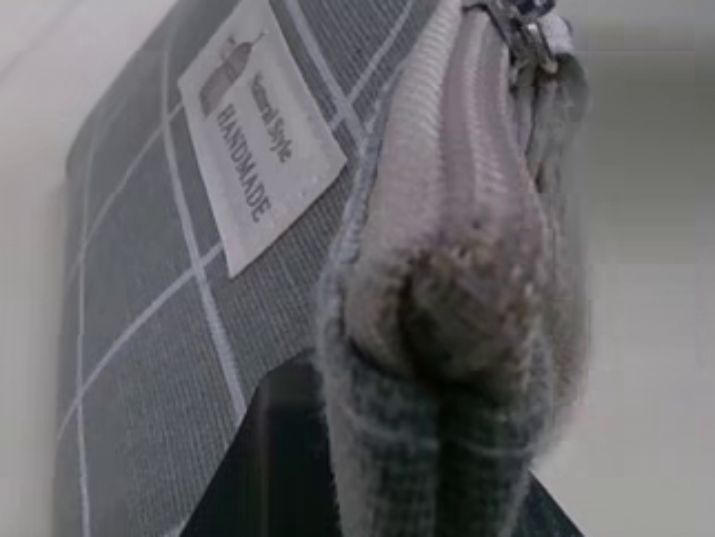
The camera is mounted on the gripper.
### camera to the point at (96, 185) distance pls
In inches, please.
7.8

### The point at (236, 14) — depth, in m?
0.169

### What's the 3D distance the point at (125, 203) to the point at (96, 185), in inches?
0.9

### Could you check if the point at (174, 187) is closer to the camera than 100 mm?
no

